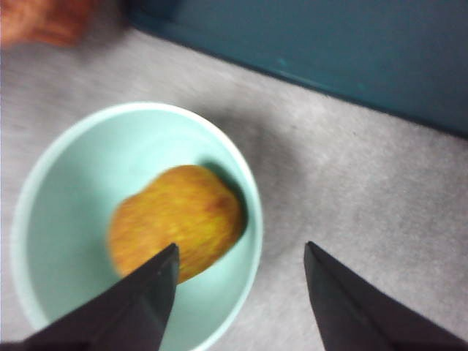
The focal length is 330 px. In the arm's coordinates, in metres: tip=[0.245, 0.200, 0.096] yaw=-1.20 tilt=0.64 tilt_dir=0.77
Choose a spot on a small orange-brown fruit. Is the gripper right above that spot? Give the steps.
Small orange-brown fruit: at (187, 208)
Where the gripper would land: (254, 252)
Error right in the image ~ -0.032 m
Error up in the image ~ 0.020 m
Image right, in the arm's axes = (cos(yaw), sin(yaw)) = (cos(-1.20), sin(-1.20)) = (0.362, -0.932)
Image up, in the arm's axes = (-sin(yaw), cos(yaw)) = (0.932, 0.362)
Move = error right * image right + error up * image up = -0.032 * (0.362, -0.932) + 0.020 * (0.932, 0.362) = (0.007, 0.037) m
Target = tip + move = (0.245, 0.200) + (0.007, 0.037) = (0.252, 0.237) m
Length of the move = sqrt(0.007**2 + 0.037**2) = 0.038 m
Lined up (within 0.02 m)? 0.038 >= 0.02, so no
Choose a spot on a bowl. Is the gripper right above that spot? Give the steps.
Bowl: at (111, 153)
Where the gripper would land: (254, 252)
Error right in the image ~ -0.087 m
Error up in the image ~ 0.053 m
Image right, in the arm's axes = (cos(yaw), sin(yaw)) = (cos(-1.20), sin(-1.20)) = (0.362, -0.932)
Image up, in the arm's axes = (-sin(yaw), cos(yaw)) = (0.932, 0.362)
Move = error right * image right + error up * image up = -0.087 * (0.362, -0.932) + 0.053 * (0.932, 0.362) = (0.018, 0.100) m
Target = tip + move = (0.245, 0.200) + (0.018, 0.100) = (0.263, 0.300) m
Length of the move = sqrt(0.018**2 + 0.100**2) = 0.102 m
Lined up (within 0.02 m)? 0.102 >= 0.02, so no
